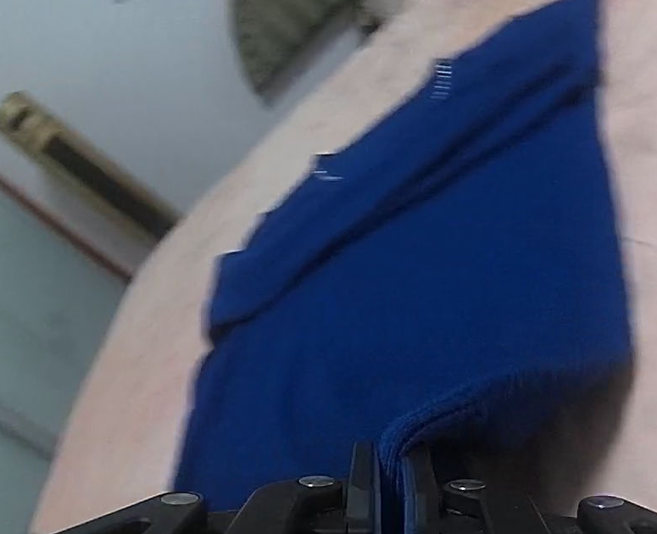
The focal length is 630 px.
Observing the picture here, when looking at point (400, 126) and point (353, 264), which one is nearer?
point (353, 264)

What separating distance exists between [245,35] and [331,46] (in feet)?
0.82

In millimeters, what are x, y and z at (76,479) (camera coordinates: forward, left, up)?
(760, 339, -274)

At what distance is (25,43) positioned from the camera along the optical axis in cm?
171.8

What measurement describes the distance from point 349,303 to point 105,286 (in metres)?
1.72

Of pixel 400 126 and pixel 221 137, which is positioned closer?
pixel 400 126

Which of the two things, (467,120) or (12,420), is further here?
(12,420)

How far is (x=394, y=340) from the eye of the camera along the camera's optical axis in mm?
365

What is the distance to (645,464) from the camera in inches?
7.90

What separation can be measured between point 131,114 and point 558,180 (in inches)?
68.47

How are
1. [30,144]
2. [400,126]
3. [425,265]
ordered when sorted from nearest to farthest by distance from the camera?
1. [425,265]
2. [400,126]
3. [30,144]

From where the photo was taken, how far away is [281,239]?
61.8cm

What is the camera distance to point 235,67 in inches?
71.07

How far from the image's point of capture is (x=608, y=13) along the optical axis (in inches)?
16.48

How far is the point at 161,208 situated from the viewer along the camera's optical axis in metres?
1.76

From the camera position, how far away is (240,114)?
1.87m

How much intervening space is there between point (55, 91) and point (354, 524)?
6.552 ft

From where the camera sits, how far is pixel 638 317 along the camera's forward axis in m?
0.24

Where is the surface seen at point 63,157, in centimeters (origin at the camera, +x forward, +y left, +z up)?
(163.1, 73.7, 31.0)

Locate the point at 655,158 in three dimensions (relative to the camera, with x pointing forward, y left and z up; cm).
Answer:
(29.5, -16.9, 5.9)

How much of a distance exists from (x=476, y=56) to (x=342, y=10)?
4.322ft

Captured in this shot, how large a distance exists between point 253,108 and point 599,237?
66.46 inches

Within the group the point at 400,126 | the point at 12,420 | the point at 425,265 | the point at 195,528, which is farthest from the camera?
the point at 12,420
